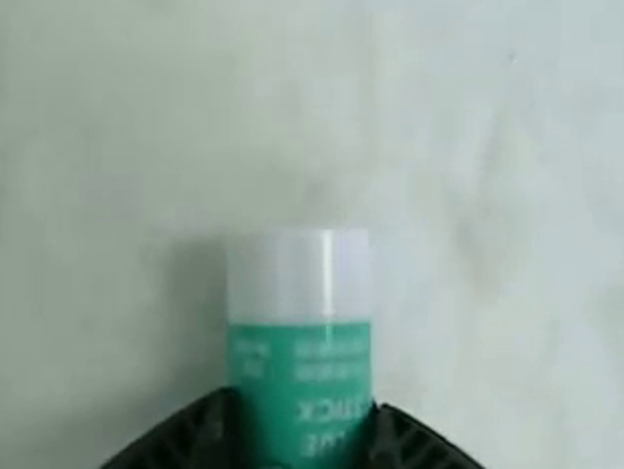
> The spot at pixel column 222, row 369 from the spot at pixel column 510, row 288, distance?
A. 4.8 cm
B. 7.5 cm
A
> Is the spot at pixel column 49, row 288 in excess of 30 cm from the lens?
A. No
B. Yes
A
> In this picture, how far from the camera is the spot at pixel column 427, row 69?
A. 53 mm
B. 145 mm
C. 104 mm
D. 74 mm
B
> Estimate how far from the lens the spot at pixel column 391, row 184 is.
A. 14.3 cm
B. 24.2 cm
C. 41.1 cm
A
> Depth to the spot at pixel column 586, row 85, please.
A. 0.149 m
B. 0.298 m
A
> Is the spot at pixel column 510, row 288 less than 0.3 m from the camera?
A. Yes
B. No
A
